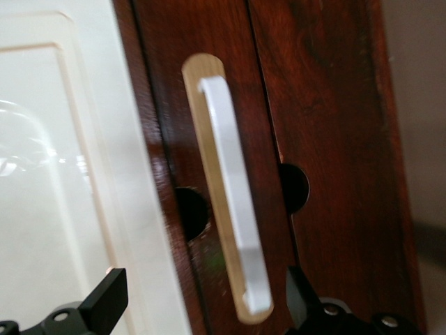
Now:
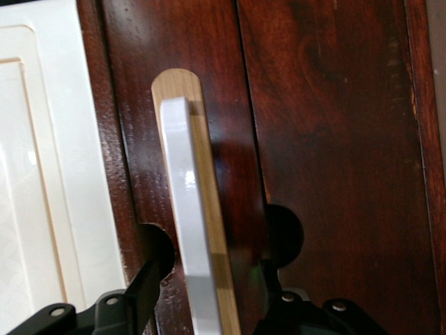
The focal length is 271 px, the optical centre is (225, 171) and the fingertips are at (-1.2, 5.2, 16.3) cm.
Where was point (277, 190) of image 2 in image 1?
[288, 151]
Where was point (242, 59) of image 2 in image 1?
[255, 47]
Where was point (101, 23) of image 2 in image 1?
[133, 14]
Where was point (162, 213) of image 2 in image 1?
[196, 177]
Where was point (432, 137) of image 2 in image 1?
[391, 107]
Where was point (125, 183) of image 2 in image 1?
[163, 153]
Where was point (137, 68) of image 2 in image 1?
[169, 54]
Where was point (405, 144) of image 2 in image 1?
[374, 112]
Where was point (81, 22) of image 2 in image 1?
[116, 11]
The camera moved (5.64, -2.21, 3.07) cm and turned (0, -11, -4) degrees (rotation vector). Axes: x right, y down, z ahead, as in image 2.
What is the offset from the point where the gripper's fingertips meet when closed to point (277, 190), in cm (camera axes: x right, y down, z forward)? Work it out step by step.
Same point in image 1: (288, 151)
Lens distortion: small
With the camera's turn undone = (288, 151) rotated by (0, 11, 4) degrees = (347, 156)
Disparity in x = 347 - 277 = 70 px
Pixels from centre = 347 - 225 = 122 px
Depth = (focal length * move right - pixels from centre * move ahead) / disparity = (271 * 5.64 - 122 * 3.07) / 70 = (1528.44 - 374.54) / 70 = 1153.9 / 70 = 16.5 cm
Right of the camera = (x - centre x) * depth / focal length = (277 - 225) * 16.5 / 271 = 3.2 cm
Down from the camera = (y - centre y) * depth / focal length = (190 - 171) * 16.5 / 271 = 1.2 cm
From the fingertips = (right, down, depth) - fingertips = (3.2, 1.2, 16.5) - (-1.2, 5.2, 16.3) = (4.4, -4.0, 0.2) cm
Between the fingers? no
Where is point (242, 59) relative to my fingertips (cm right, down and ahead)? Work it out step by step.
Same point in image 1: (255, 47)
Lens distortion: small
With the camera's turn undone = (255, 47) rotated by (0, 11, 4) degrees = (319, 46)
Disparity in x = 319 - 242 = 77 px
Pixels from centre = 319 - 225 = 94 px
Depth = (focal length * move right - pixels from centre * move ahead) / disparity = (271 * 5.64 - 94 * 3.07) / 77 = (1528.44 - 288.58) / 77 = 1239.86 / 77 = 16.1 cm
Right of the camera = (x - centre x) * depth / focal length = (242 - 225) * 16.1 / 271 = 1.0 cm
Down from the camera = (y - centre y) * depth / focal length = (59 - 171) * 16.1 / 271 = -6.7 cm
From the fingertips = (right, down, depth) - fingertips = (1.0, -6.7, 16.1) - (-1.2, 5.2, 16.3) = (2.2, -11.9, -0.2) cm
Between the fingers? no
